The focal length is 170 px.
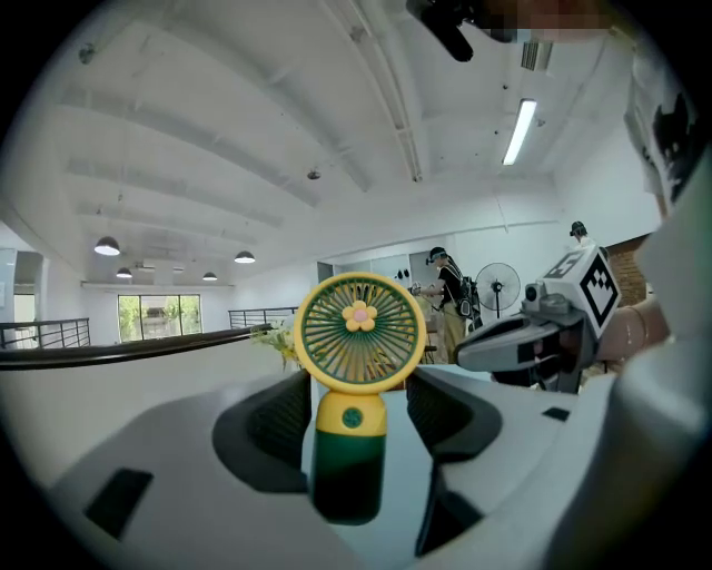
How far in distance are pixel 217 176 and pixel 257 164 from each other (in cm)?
86.7

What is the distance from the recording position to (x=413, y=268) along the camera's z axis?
475.9cm

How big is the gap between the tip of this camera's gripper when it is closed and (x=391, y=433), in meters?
0.405

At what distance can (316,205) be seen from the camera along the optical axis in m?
4.108

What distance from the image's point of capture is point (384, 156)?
2.612 meters

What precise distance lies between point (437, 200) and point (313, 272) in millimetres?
3345

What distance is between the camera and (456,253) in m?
2.829

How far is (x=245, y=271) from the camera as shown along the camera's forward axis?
5.481m

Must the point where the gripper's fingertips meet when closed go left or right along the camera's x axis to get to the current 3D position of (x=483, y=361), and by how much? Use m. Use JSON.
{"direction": "right", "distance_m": 0.114}

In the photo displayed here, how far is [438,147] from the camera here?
2217 millimetres

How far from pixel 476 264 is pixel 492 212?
107.2 cm

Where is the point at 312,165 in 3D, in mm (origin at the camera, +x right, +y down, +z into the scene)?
(-848, -2359, 2790)

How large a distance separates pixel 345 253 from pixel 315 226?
3.893 ft

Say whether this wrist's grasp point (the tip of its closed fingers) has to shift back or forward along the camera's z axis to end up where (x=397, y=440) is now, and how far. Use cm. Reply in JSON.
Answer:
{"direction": "forward", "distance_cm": 20.6}

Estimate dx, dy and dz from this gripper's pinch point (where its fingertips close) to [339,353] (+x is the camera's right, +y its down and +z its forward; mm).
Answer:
(-16, -18, -26)

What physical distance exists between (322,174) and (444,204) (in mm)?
2548

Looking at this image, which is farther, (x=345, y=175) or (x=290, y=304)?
(x=290, y=304)

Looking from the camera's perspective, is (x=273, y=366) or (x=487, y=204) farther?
(x=487, y=204)

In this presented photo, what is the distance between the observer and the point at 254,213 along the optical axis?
3829mm

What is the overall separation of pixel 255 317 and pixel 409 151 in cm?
601.5

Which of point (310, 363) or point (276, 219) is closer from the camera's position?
point (310, 363)

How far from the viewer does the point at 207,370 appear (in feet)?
1.243

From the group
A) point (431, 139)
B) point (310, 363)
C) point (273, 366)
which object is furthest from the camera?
point (431, 139)

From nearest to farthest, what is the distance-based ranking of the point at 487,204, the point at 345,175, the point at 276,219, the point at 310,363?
the point at 310,363 → the point at 487,204 → the point at 345,175 → the point at 276,219

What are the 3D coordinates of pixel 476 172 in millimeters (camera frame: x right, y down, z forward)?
(2442, -2319, 2561)

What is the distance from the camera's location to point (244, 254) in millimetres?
3636

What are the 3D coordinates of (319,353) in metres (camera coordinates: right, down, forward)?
(-0.019, 0.035, 0.084)
